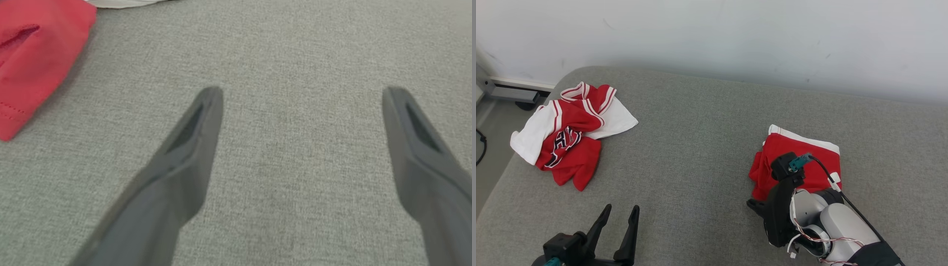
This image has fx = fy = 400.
Operator: What depth would a depth sensor at the camera report for the spot at pixel 204,265?
1. 3.7 inches 2. 7.5 inches
Robot: 2.
Operator: Work out which of the spot at pixel 217,43 and the spot at pixel 336,189 is closer to the camera.
1. the spot at pixel 336,189 2. the spot at pixel 217,43
Robot: 1.
Operator: Calculate the distance from the spot at pixel 336,189 to the spot at pixel 217,43.
1. 32.3 inches 2. 17.4 inches 3. 9.4 inches 4. 5.1 inches
Robot: 4.
Operator: How far off is the spot at pixel 306,82 from whoever took this picture?
1. 10.2 inches 2. 4.7 inches
Robot: 1.
Operator: Depth of the spot at pixel 348,50 from the viewer?
1. 16.3 inches 2. 23.4 inches 3. 11.3 inches 4. 7.9 inches
Robot: 3.
Operator: What distance is the spot at pixel 326,58 from the camera at?
1. 11.0 inches 2. 5.6 inches 3. 21.4 inches
Robot: 1.
Operator: From this vantage point, how far off is the spot at pixel 276,76?
1. 10.3 inches 2. 38.7 inches 3. 16.0 inches 4. 24.9 inches
Robot: 1.
